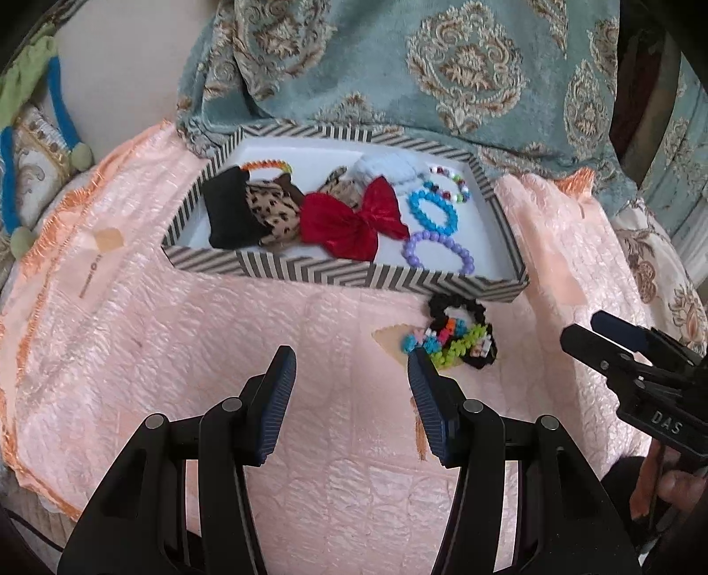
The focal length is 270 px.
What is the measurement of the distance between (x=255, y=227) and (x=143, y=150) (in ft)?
1.12

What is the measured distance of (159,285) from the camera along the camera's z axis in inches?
7.93

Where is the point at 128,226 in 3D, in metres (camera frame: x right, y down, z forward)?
(-0.276, -0.079, 0.249)

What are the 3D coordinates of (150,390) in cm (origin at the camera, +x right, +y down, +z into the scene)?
(-15.0, 7.5, 15.4)

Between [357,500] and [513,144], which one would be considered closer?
[357,500]

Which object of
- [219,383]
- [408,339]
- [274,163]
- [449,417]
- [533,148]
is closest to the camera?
[449,417]

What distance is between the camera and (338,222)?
235mm

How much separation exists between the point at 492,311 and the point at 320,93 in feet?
1.27

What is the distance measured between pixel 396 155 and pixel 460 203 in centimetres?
9.8

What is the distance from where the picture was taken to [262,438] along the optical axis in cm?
6.6

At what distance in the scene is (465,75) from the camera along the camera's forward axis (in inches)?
12.05

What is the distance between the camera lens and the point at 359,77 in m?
0.32

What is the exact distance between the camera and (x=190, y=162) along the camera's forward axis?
12.67 inches

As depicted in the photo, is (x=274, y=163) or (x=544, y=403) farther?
(x=274, y=163)

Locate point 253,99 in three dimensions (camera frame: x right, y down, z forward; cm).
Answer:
(-15.4, -30.0, 33.5)

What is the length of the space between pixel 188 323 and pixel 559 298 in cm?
36.6

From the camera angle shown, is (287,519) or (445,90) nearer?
(287,519)

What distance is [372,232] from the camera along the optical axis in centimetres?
24.5

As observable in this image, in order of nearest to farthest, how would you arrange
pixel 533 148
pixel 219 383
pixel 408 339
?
pixel 219 383 → pixel 408 339 → pixel 533 148

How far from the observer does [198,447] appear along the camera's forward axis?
2.43 inches

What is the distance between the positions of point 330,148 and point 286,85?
0.476 feet

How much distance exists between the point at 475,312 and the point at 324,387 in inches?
5.50

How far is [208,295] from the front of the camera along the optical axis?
0.21 m
